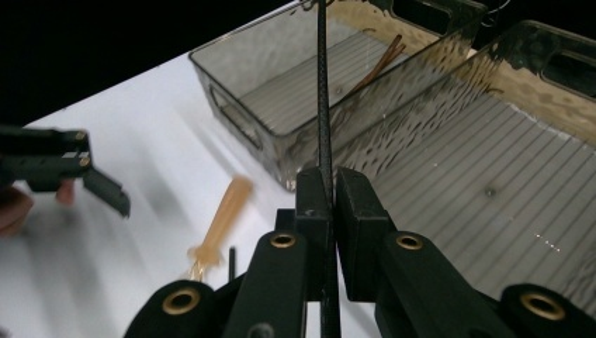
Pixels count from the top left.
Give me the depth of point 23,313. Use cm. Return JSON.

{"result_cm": 23.5}

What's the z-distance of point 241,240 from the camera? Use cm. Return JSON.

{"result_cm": 25.4}

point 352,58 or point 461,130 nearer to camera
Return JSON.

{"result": "point 461,130"}

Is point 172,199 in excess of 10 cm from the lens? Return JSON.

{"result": true}

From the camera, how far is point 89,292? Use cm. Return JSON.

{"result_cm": 24.0}

